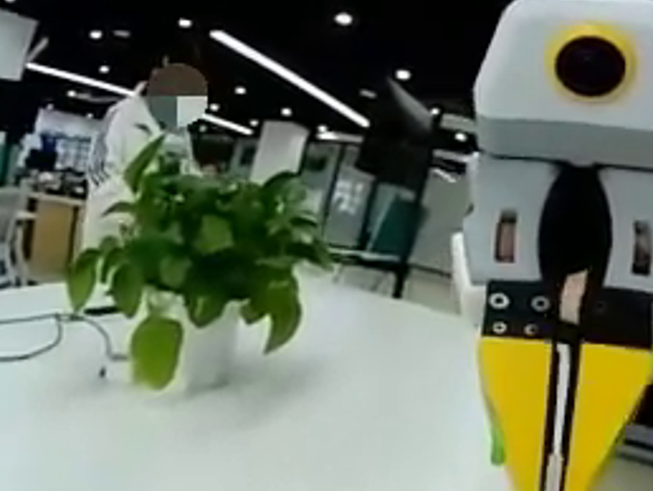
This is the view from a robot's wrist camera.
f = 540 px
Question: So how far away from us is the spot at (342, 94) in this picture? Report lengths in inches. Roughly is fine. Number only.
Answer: 213

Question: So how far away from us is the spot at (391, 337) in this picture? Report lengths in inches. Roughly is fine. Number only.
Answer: 48

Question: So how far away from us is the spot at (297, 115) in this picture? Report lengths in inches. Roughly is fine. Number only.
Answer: 222

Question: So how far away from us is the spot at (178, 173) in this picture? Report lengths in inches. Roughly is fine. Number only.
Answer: 28

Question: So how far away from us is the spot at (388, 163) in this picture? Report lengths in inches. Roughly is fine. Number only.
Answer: 84

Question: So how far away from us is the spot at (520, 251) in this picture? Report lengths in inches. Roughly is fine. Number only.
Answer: 6

